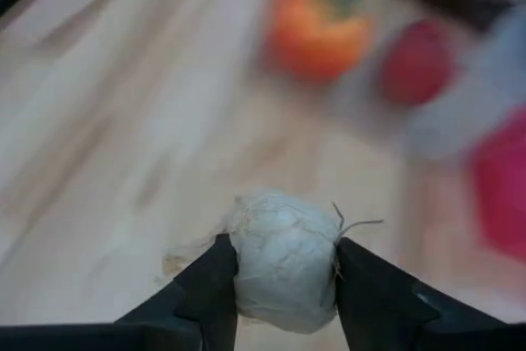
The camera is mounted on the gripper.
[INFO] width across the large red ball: 2.2 in
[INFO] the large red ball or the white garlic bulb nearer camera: the white garlic bulb
